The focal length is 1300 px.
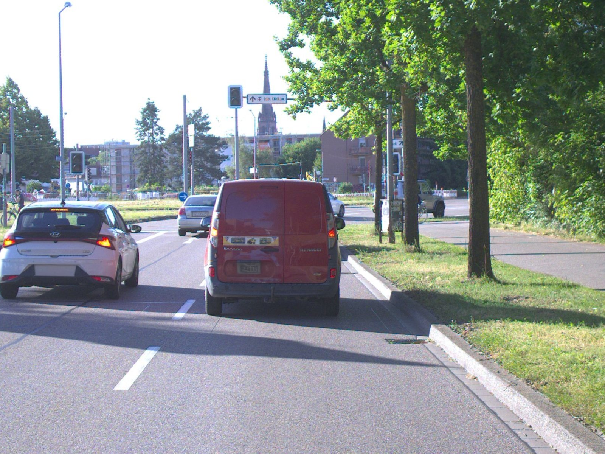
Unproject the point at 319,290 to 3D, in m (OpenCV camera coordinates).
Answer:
(0.20, 0.77, 15.88)

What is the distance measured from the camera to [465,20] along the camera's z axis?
17379 millimetres

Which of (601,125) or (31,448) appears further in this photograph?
(601,125)

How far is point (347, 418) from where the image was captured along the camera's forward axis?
30.6 feet

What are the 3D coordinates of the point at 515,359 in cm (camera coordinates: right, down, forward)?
(180, 111, 1098)

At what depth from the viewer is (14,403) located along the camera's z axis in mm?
9667

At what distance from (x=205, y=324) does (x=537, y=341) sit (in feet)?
16.0

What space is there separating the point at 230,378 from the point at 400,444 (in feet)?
10.5

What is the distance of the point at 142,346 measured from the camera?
13533mm

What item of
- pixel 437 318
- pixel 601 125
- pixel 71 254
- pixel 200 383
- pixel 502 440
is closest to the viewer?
pixel 502 440

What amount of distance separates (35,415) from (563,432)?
3.73 m

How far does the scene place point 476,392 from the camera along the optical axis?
34.6 ft

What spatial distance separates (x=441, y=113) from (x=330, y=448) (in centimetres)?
2493

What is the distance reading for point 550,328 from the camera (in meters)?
13.7

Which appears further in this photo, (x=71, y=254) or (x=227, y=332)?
(x=71, y=254)

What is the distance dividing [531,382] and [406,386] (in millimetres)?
1331

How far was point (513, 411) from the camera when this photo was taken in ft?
31.5

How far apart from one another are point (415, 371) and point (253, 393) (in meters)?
1.97

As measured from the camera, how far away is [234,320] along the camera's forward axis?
16525mm

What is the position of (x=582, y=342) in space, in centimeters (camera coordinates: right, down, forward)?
(270, 110, 1253)

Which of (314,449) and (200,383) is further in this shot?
(200,383)

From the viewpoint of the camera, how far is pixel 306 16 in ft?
97.5

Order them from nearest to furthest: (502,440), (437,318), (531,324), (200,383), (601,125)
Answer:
(502,440) < (200,383) < (531,324) < (437,318) < (601,125)
